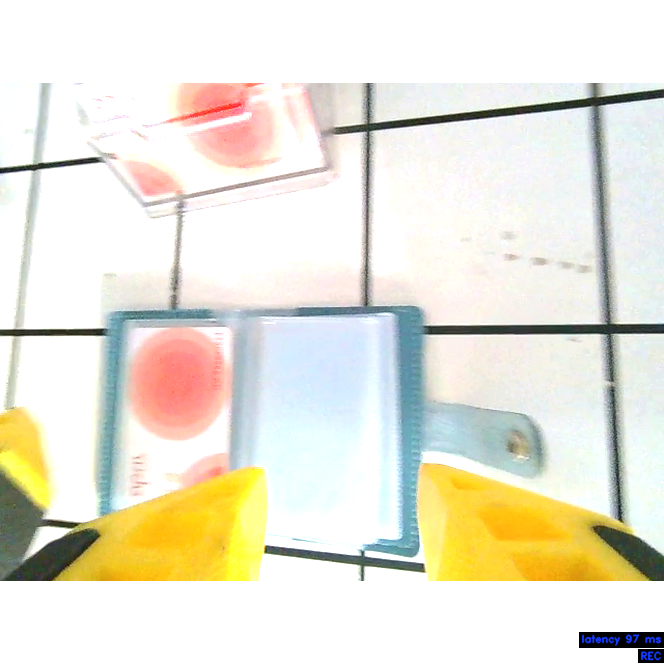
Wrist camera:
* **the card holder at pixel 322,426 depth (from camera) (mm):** 179
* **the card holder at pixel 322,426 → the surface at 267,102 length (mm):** 139
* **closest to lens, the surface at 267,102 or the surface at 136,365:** surface at 267,102
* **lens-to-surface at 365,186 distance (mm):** 195
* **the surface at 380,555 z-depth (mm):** 174
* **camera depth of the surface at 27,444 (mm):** 151
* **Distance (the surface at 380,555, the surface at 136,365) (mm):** 145
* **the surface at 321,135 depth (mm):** 183
